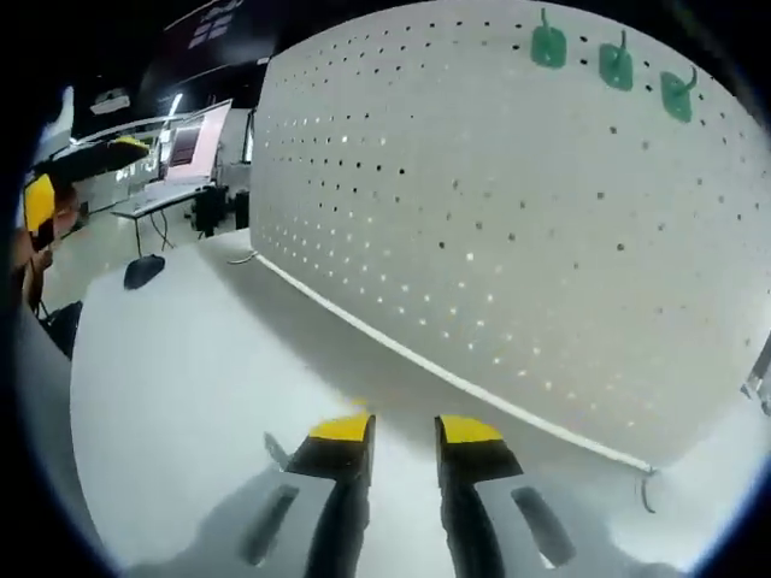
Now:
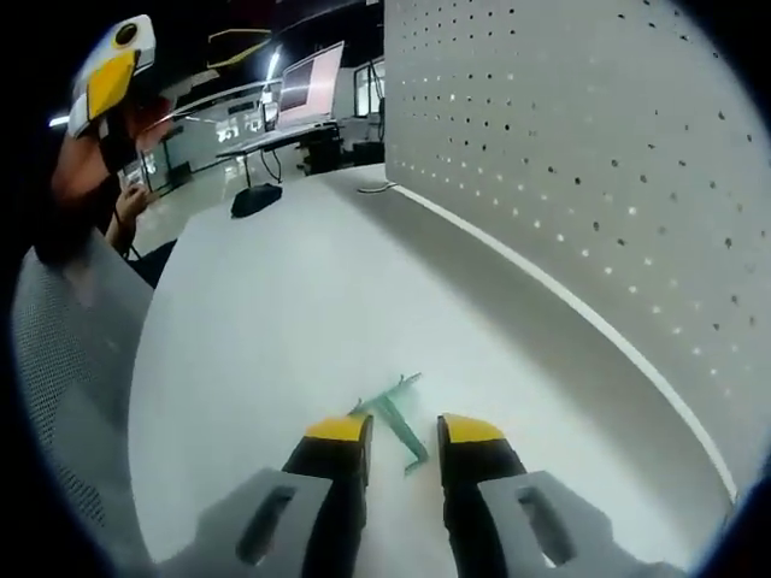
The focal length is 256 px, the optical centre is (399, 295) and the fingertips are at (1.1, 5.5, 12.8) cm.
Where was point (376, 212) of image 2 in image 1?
[240, 286]
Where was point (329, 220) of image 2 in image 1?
[203, 296]
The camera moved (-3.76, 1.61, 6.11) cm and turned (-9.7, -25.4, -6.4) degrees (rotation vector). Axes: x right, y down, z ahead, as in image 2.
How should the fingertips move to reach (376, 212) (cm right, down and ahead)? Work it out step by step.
In image 1: (240, 286)
Lens distortion: noticeable, but triangulation still works here
With the camera's turn undone = (240, 286) rotated by (9.7, 25.4, 6.4) degrees = (372, 236)
Shift in y = 236 - 212 = 24 px
Pixels from centre = 236 - 295 = -59 px
Depth = (focal length * move down - pixels from centre * move ahead) / shift = (256 * 1.61 - (-59) * 6.11) / 24 = (412.16 - (-360.49)) / 24 = 772.65 / 24 = 32.2 cm
Right of the camera ≈ -3.1 cm
Down from the camera ≈ -10.9 cm
From the fingertips = (right, down, depth) - fingertips = (-3.1, -10.9, 32.2) - (1.1, 5.5, 12.8) = (-4.2, -16.4, 19.4) cm
Between the fingers? no
